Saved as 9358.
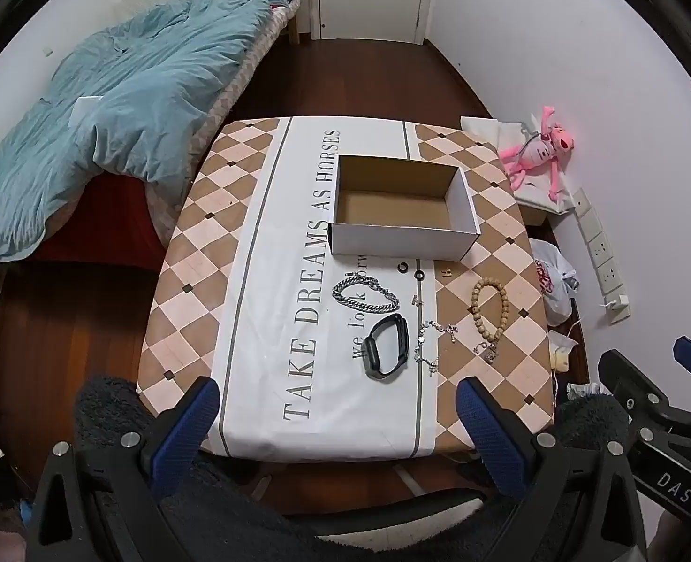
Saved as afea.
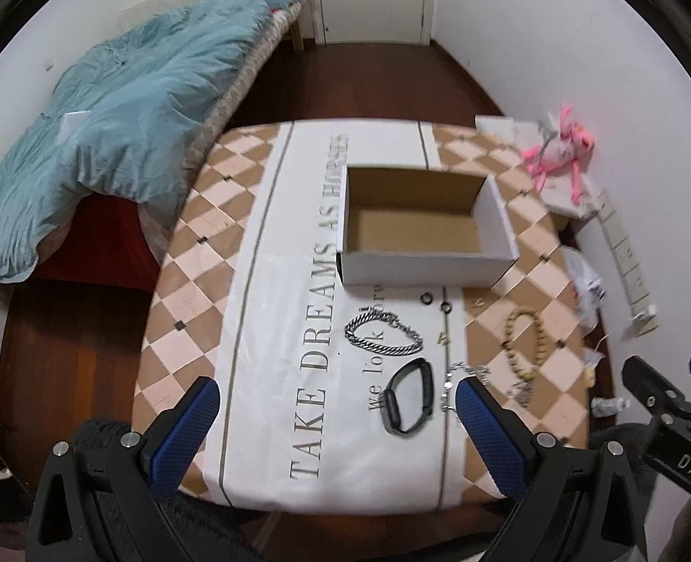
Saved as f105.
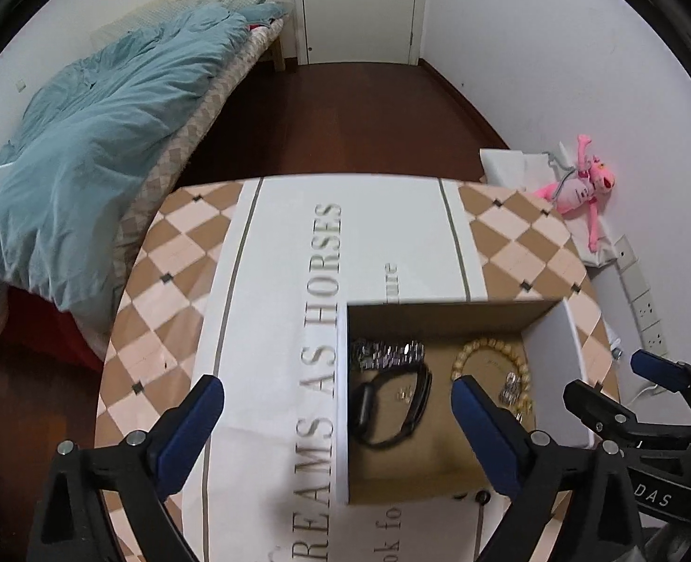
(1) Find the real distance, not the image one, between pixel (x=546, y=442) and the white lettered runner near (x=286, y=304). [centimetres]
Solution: 22.5
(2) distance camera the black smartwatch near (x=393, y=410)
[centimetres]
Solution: 20.7
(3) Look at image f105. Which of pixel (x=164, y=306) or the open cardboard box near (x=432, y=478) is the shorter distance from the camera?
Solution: open cardboard box near (x=432, y=478)
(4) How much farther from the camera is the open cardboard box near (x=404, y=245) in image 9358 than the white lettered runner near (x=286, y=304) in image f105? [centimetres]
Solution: 9.6
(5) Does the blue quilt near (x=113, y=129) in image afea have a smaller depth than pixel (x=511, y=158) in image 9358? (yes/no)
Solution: Yes
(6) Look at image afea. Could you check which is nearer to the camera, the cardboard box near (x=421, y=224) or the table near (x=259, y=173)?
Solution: cardboard box
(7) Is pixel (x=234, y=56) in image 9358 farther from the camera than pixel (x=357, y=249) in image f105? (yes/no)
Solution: Yes
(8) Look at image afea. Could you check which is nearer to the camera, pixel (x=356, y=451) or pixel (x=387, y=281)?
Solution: pixel (x=356, y=451)
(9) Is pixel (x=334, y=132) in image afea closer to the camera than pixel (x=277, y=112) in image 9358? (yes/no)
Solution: Yes
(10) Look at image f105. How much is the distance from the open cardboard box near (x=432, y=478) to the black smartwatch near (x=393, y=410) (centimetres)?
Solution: 6.4
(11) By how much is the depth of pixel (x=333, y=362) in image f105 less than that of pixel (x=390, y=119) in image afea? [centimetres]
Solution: 96.5
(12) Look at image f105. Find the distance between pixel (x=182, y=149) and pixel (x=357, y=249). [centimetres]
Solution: 42.0
